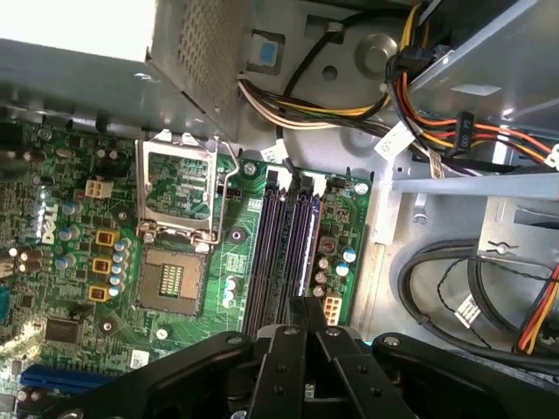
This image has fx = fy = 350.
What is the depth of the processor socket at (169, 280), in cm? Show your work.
Actual size ≈ 4.0 cm
Opposite edges: (140, 276), (201, 286)
Size in the image = √((201 - 140)² + (286 - 276)²) = 62 px
Distance from the camera = focal length · actual size / size in the image = 350 · 4.0 / 62 = 22.6 cm
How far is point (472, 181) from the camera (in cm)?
12.8
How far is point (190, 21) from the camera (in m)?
0.100
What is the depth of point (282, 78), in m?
0.224
